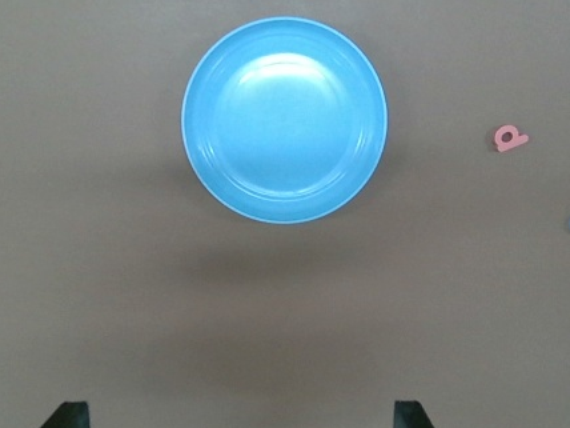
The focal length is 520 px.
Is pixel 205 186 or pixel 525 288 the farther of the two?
pixel 525 288

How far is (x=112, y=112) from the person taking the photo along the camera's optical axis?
509 mm

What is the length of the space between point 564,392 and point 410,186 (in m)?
0.322

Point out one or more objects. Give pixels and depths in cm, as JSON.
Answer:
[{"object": "blue plate", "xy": [284, 119], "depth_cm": 51.2}]

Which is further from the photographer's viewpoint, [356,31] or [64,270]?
[64,270]

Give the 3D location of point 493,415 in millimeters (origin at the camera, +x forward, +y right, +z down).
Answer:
(618, 250, 241)

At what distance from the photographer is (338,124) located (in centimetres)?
51.4

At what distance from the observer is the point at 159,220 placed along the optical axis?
21.27 inches

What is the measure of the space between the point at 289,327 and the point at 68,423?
0.454 meters

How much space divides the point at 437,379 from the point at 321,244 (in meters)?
0.217

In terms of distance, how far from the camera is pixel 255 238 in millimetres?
549

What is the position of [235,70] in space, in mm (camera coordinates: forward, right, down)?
(495, -48, -138)

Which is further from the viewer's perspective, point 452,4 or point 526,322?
point 526,322

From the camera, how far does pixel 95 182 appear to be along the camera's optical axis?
52.7 centimetres

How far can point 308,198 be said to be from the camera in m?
0.528

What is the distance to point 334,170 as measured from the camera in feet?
1.722

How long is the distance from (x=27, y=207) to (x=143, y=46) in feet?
0.680

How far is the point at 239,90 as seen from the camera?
502 mm
